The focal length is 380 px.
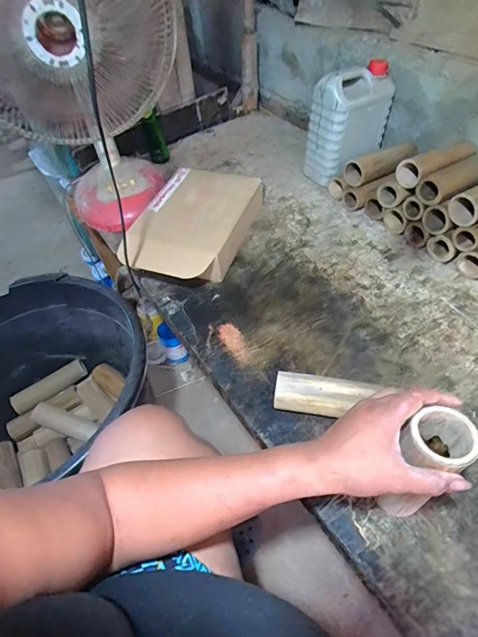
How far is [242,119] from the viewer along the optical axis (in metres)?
1.218

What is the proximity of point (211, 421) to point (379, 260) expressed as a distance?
2.220ft

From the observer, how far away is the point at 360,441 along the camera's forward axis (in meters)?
0.354

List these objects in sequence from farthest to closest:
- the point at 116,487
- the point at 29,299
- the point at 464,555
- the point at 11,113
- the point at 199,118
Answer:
the point at 199,118, the point at 29,299, the point at 11,113, the point at 464,555, the point at 116,487

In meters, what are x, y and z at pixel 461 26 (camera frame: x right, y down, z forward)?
(0.436, -0.572, 0.745)

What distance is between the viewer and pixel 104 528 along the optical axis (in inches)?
13.65

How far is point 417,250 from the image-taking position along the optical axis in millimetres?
778

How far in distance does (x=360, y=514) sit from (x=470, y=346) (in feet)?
1.114

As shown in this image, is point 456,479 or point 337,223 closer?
point 456,479

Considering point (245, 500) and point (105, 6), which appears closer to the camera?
point (245, 500)

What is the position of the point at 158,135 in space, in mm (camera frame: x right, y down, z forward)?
(-207, -469, 971)

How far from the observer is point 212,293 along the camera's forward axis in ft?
2.428

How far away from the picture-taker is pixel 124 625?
0.281m

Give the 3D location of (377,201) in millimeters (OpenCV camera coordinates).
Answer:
(299, -254, 822)

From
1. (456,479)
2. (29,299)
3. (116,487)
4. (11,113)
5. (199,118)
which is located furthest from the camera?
(199,118)

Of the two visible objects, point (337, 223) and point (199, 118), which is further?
point (199, 118)

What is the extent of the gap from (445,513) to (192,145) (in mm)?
1041

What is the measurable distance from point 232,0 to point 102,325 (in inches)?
47.93

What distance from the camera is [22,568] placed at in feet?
0.851

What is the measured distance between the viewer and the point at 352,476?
1.156 feet

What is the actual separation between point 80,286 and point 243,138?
2.146 ft

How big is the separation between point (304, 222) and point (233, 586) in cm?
69.9

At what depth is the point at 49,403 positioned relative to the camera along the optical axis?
934mm
